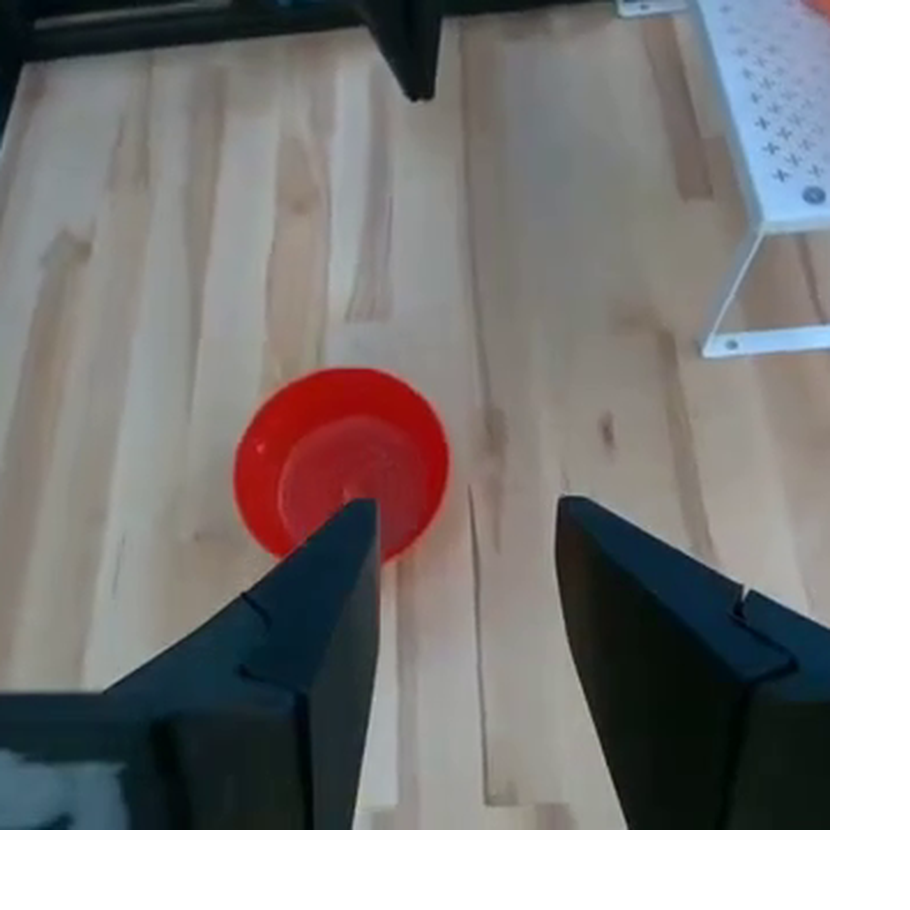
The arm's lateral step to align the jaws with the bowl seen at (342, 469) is 0.05 meters to the left.
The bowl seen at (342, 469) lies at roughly 0.45 meters from the camera.
